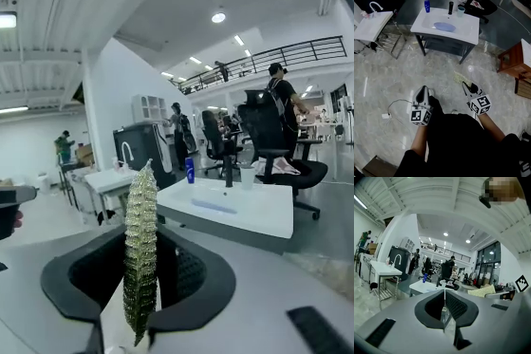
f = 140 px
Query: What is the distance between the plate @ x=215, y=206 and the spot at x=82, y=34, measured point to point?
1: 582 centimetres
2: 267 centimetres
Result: 2
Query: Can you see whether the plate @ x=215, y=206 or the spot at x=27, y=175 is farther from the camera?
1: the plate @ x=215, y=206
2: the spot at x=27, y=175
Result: 2
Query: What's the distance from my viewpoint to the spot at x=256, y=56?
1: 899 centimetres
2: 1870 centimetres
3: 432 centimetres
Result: 3
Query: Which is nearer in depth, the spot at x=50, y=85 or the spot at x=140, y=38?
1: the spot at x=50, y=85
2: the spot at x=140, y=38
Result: 1
